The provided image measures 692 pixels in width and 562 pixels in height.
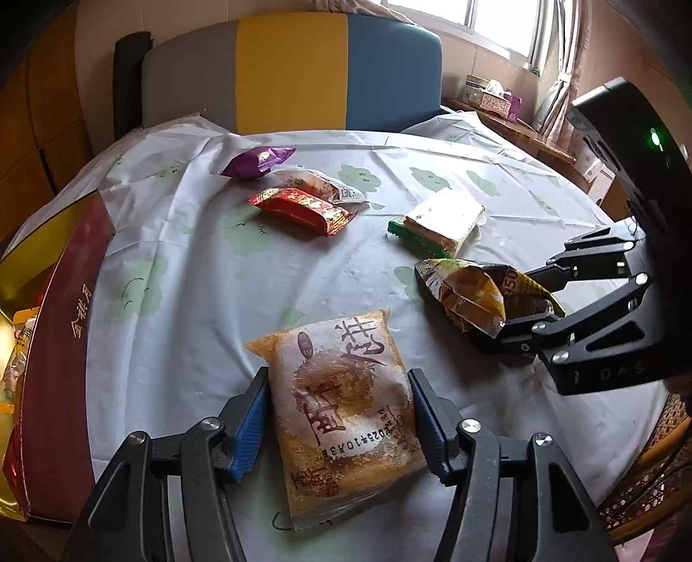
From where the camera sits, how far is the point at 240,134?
0.731 metres

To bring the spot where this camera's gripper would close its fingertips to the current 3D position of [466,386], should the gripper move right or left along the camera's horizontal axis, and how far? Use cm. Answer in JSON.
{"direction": "right", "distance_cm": 6.8}

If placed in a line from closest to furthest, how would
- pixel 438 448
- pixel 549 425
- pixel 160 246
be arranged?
pixel 438 448
pixel 549 425
pixel 160 246

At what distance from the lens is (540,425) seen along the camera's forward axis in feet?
0.361

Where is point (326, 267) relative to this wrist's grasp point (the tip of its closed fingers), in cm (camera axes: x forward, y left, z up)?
(4.1, 0.8, 5.7)

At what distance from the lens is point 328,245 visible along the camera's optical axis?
0.186 meters

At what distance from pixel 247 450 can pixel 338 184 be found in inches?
8.04

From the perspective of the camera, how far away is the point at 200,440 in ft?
0.210

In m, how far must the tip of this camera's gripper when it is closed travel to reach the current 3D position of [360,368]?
0.032

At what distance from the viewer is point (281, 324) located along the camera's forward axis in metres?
0.142

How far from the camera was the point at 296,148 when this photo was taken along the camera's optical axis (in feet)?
0.982

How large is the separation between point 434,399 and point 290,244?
0.459 ft

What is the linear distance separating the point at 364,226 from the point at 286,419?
0.528 ft

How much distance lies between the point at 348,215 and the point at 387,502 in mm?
185

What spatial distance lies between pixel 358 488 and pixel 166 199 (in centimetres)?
28.4

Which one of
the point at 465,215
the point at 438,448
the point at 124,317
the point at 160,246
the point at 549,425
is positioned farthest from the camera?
the point at 465,215

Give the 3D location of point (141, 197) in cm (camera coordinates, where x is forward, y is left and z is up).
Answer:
(22.3, 22.6, 11.9)

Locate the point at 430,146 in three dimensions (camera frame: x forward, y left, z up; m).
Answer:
(0.367, -0.149, 0.257)

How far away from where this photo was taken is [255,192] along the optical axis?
0.225 meters

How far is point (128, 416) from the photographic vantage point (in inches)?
3.92

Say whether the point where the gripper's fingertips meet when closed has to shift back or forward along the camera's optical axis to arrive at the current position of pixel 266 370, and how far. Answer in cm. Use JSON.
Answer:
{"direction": "back", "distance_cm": 2.3}

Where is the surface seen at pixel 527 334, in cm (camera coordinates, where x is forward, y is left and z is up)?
(11.1, -9.6, -1.6)

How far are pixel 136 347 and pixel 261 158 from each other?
0.617ft

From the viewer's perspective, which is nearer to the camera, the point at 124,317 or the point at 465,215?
the point at 124,317

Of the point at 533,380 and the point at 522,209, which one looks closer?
the point at 533,380

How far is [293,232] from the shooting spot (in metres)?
0.191

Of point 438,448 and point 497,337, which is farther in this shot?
point 497,337
